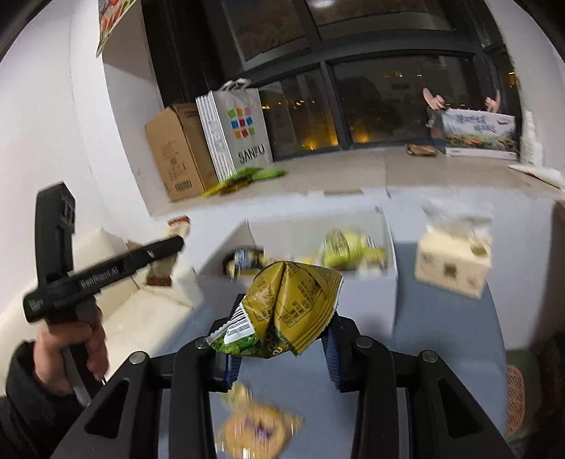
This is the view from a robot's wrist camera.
Find the distance between the cream tissue box located at <453, 264> and the camera. [m]
Answer:
0.268 m.
What's the range from the camera to the dark packet located at <245, 258> (m)?
Answer:
0.365 m.
how much behind the spot at pixel <304, 317> is the blurred yellow packet located at <256, 428>
[m]
Answer:
0.101 m.
How far into the scene is the crumpled yellow-green snack bag located at <293, 300>, counting from the camera (m)?
Answer:
0.076 m.
Where along the depth axis is the spot at pixel <348, 380>, counting from the camera (m)?
Answer:
0.059 m.
Which is at less depth: the spot at pixel <188, 237> or the spot at pixel <262, 83>?
Answer:
The spot at pixel <188, 237>.
i need the depth for the spot at pixel <296, 162>
[m]
Answer:
0.904 m.
Checking: how far is the spot at pixel <195, 285> from my camera right now (m)?
Answer:
0.900 m.
